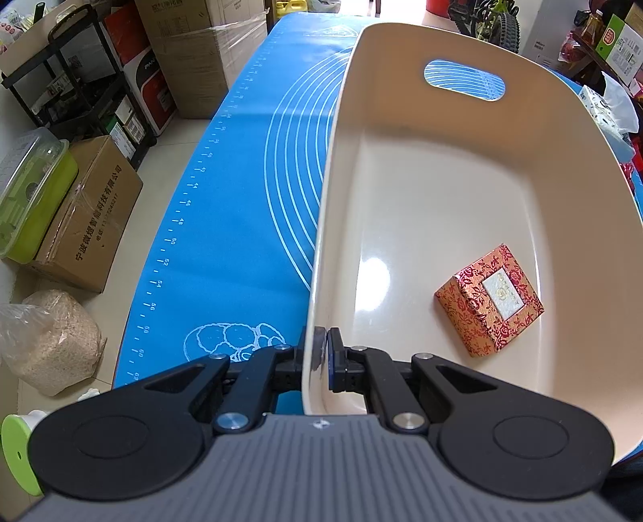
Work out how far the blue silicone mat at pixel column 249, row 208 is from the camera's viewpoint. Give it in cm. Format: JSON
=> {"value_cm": 24.1}
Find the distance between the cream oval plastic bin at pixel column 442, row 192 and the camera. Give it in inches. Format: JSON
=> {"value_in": 9.7}
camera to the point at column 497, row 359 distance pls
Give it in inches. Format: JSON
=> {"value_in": 7.3}
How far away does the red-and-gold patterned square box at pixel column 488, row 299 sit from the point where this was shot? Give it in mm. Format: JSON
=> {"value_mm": 171}
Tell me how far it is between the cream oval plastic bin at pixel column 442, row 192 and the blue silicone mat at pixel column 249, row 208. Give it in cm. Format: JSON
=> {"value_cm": 16.8}
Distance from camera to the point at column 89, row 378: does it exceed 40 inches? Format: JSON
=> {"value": false}
